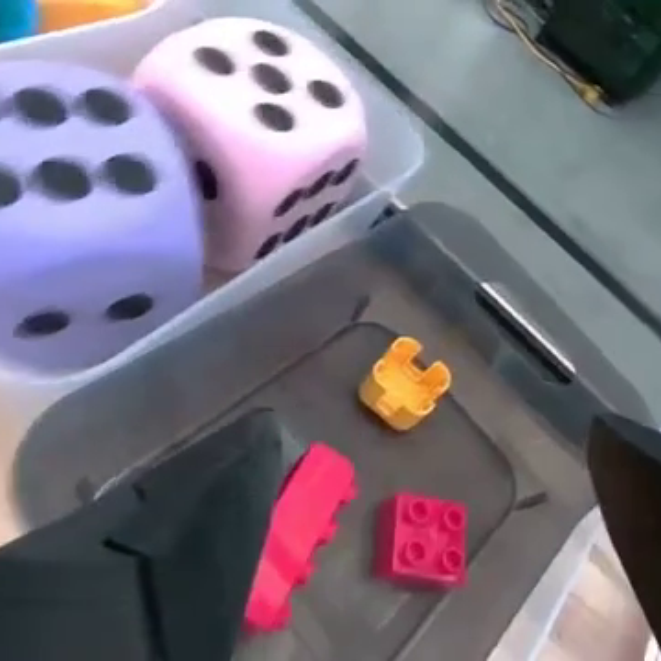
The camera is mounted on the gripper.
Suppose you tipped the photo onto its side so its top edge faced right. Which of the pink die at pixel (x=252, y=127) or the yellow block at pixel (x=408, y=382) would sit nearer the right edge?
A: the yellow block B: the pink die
B
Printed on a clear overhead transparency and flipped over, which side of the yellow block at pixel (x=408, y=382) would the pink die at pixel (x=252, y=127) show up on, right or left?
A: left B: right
B
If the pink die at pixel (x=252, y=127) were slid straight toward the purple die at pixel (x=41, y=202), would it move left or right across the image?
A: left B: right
A
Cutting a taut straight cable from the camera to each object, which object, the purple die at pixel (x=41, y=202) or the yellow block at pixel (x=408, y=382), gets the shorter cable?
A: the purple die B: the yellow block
A
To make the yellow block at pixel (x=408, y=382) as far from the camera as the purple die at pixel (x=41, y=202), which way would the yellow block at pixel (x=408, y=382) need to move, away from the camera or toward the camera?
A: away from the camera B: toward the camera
B
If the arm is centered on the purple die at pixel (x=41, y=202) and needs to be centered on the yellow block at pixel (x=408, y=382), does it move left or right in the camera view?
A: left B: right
B
